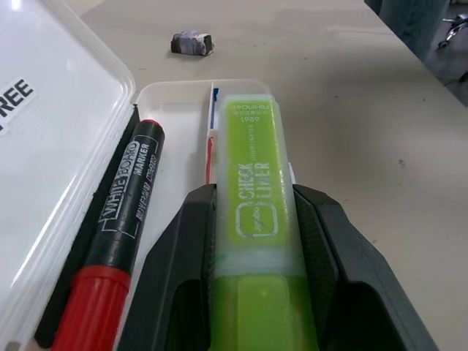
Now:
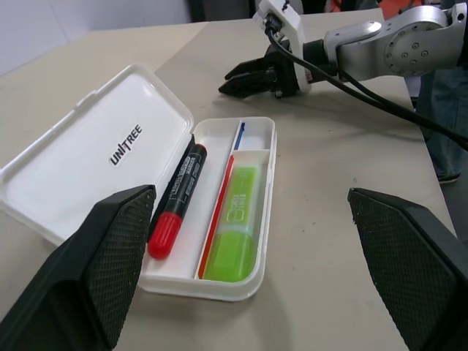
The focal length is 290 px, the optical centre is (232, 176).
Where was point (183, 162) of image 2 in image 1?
[126, 152]
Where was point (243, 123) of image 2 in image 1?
[216, 89]
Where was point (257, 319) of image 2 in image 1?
out of view
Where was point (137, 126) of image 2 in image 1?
[21, 84]
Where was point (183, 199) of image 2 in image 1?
[132, 230]
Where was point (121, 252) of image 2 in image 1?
on the gripper
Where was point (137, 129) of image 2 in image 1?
[21, 89]
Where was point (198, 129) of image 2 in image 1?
[143, 99]
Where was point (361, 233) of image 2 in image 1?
on the gripper
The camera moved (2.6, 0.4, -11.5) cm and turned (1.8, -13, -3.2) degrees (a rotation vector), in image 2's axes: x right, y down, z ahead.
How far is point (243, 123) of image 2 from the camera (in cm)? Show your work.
Match in image 1: (216, 89)
Lens distortion: small
With the camera's turn undone = (216, 89) rotated by (-1.8, 13, 3.2) degrees = (287, 99)
Disparity in x = 287 - 243 = 44 px
Pixels from centre = 287 - 232 = 55 px
Depth = (focal length × move right - pixels from centre × move ahead) / disparity = (290 × 2.6 - 55 × (-11.5)) / 44 = (754 - (-632.5)) / 44 = 1386.5 / 44 = 31.5 cm
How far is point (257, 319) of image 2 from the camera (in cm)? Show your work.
Match in image 1: out of view, so can't triangulate
Depth ≈ 17.3 cm
